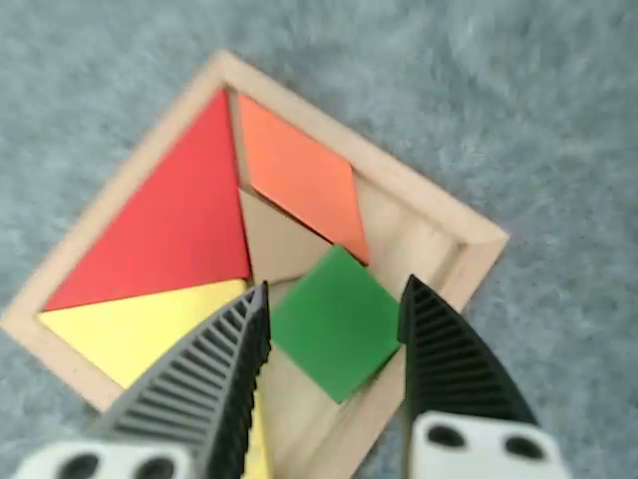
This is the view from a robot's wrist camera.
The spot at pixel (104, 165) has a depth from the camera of 6.5 inches.
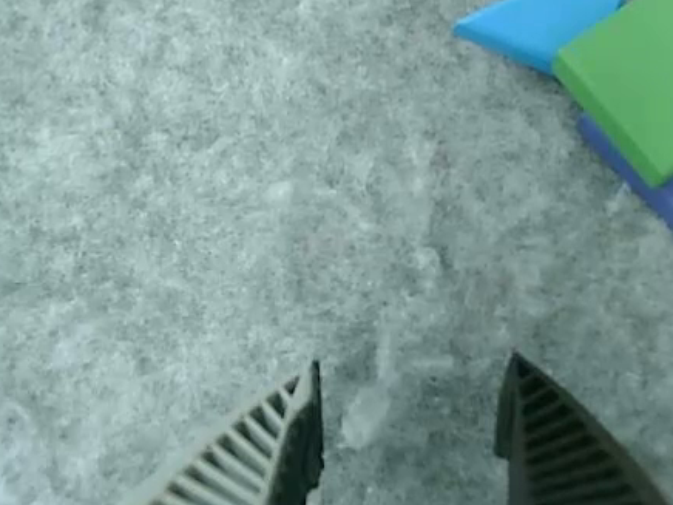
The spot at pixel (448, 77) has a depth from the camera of 6.5 inches.
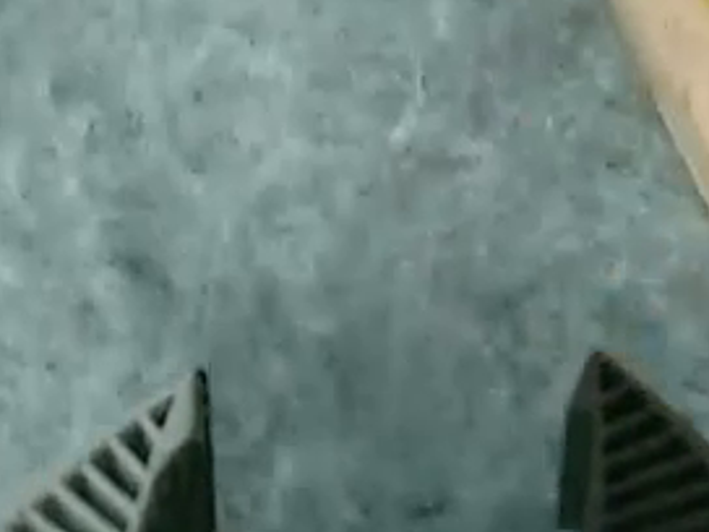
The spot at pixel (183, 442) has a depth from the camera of 4.4 inches.
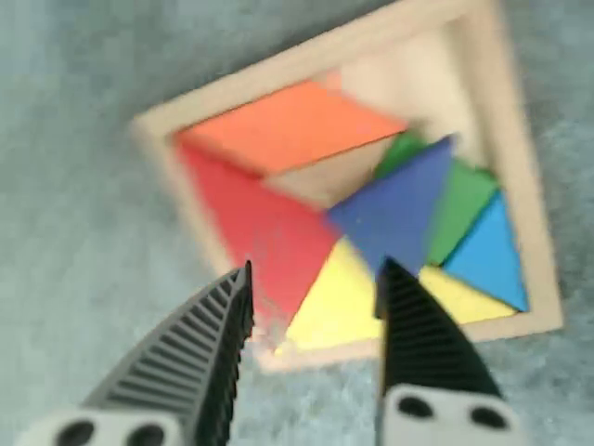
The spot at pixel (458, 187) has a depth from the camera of 5.6 inches.
